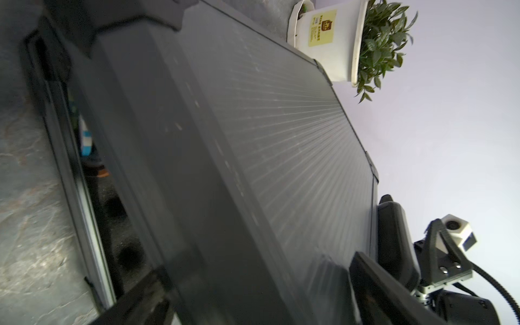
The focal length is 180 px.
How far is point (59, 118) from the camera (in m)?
0.129
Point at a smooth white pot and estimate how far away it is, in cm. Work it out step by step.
Pixel: (334, 50)
Edges: (287, 32), (360, 42)
Size in the image = √((360 - 287)² + (42 - 32)²) = 74 px
Physical size ≈ 14.6 cm
Distance = focal length × physical size / size in the image = 180 × 14.6 / 74 = 35.5 cm
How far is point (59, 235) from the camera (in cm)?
13.8
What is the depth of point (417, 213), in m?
0.549
